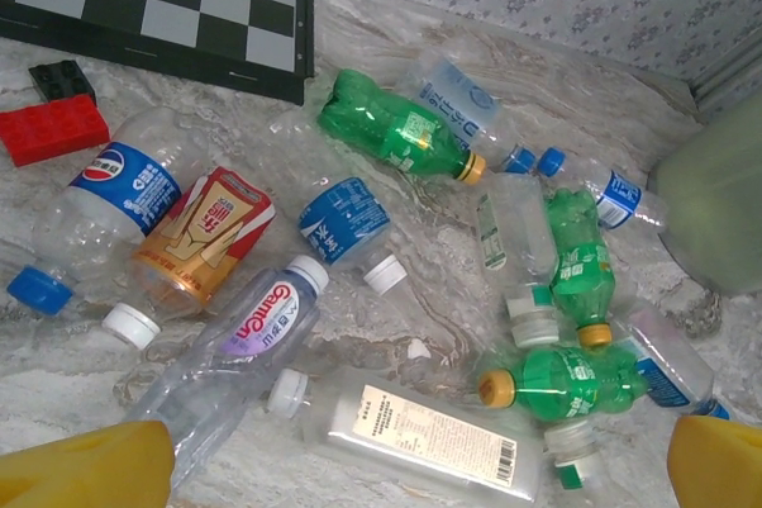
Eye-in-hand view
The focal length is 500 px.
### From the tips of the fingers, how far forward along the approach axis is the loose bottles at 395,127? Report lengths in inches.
About 15.0 in along the axis.

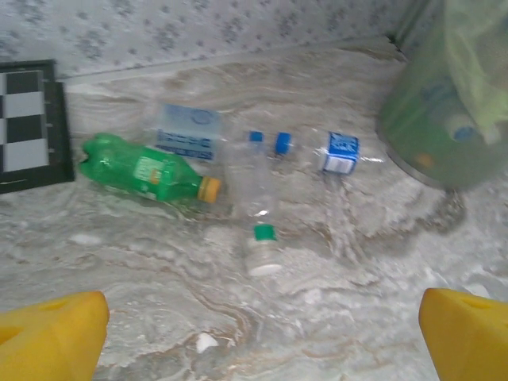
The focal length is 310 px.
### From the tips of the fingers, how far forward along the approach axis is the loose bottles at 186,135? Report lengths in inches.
About 12.4 in along the axis.

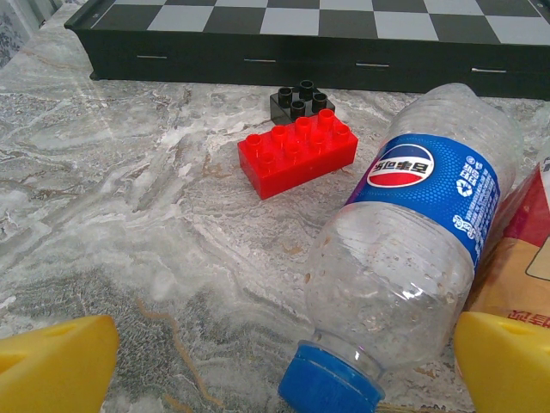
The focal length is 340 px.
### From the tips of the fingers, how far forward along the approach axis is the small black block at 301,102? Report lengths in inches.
About 5.9 in along the axis.

